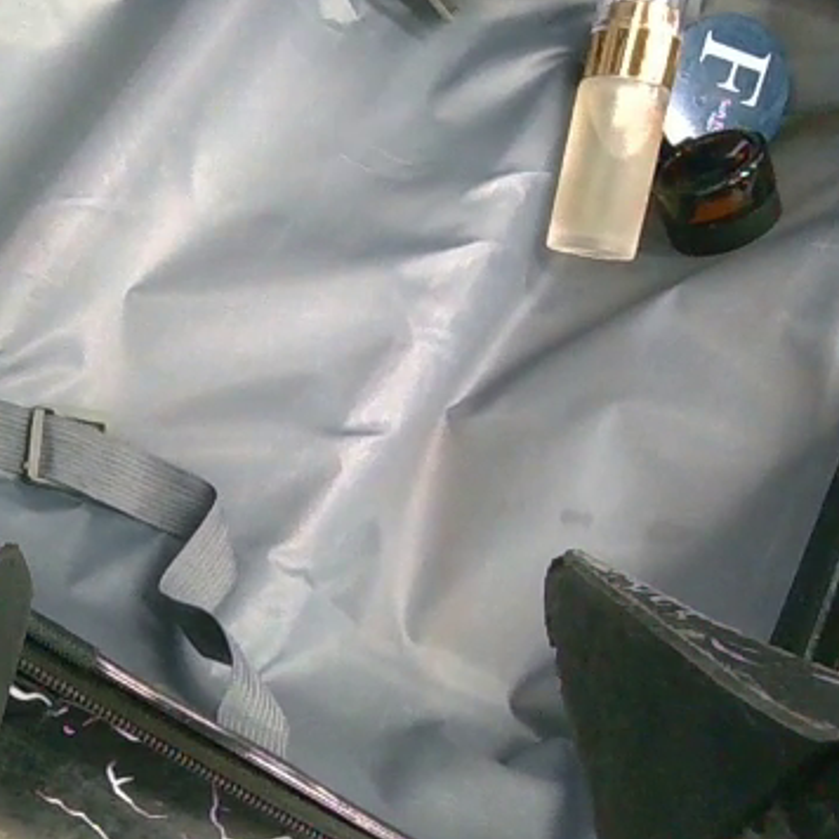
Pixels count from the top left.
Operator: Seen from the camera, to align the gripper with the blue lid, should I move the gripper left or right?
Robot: right
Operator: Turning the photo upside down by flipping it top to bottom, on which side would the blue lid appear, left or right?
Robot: right
